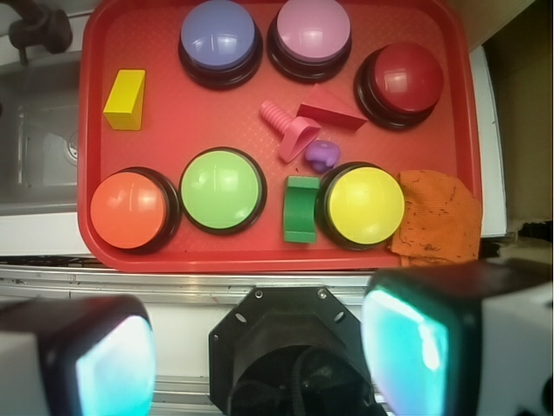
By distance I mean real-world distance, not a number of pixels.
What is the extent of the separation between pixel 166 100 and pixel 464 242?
321 mm

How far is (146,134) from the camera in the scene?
0.290 m

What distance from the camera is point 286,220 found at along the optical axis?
27.0cm

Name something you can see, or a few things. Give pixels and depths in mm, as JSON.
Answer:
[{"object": "pink toy bolt", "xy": [286, 130], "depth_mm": 261}, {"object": "red plastic tray", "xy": [164, 113], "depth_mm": 291}, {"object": "pink button", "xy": [313, 30], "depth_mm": 262}, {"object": "red triangular block", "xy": [332, 111], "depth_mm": 263}, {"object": "lavender-blue button", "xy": [221, 36], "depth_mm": 261}]

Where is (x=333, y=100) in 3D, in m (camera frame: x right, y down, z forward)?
(0.066, -0.105, 0.264)

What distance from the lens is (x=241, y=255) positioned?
0.283 m

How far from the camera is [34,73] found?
292mm

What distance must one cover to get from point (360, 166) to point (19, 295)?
0.377 meters

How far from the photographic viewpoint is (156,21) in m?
0.295

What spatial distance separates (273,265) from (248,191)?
7.6 centimetres

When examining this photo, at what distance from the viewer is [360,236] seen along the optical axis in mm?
259

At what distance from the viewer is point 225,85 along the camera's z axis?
0.285 m

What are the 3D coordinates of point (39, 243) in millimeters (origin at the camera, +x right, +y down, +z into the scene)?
(-235, 32, 284)

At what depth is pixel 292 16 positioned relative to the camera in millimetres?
263

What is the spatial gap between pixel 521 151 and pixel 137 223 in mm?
404
